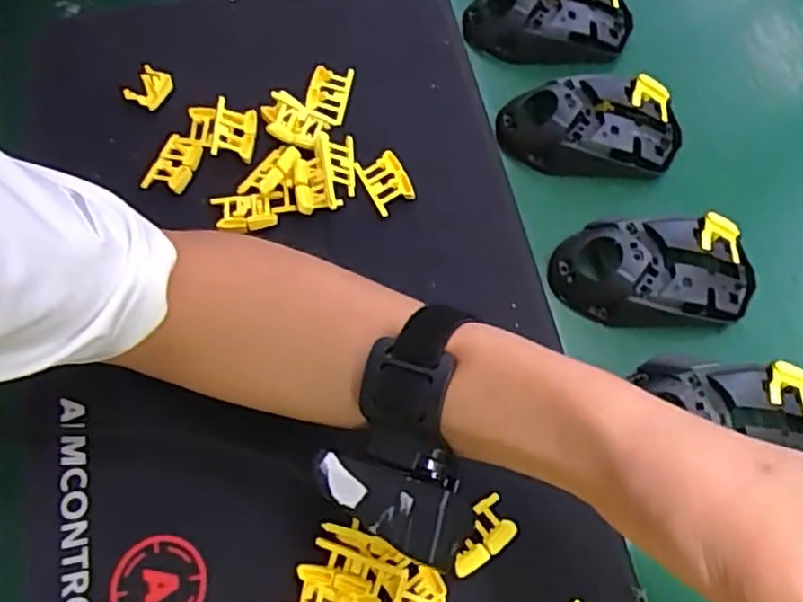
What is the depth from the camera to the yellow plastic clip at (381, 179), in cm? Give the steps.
Edge pixels: (356, 162), (387, 217)
Actual size across the view ~ 3.9 cm
Size in the image = sqrt((387 - 356)**2 + (217 - 162)**2) = 63 px
Focal length ~ 700 px
Depth = focal length * actual size / size in the image = 700 * 3.9 / 63 = 43.3 cm
